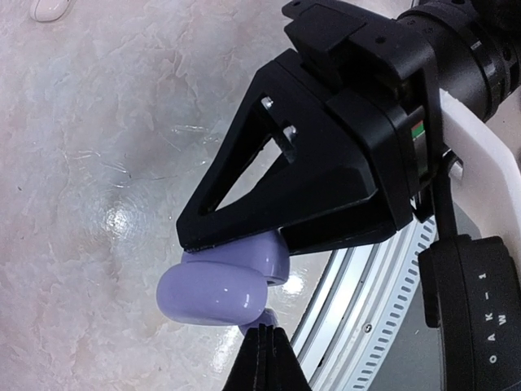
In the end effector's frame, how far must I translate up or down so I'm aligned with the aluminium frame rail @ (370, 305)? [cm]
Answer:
14.4 down
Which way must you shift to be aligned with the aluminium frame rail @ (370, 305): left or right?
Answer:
right
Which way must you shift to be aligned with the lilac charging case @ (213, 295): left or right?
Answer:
left
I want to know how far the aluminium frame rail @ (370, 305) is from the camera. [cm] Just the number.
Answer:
28.2
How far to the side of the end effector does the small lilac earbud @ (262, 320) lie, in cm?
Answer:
0.1 to the left
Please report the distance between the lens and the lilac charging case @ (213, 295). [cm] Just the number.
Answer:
8.4
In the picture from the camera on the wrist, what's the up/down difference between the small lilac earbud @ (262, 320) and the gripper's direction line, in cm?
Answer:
0.7 up
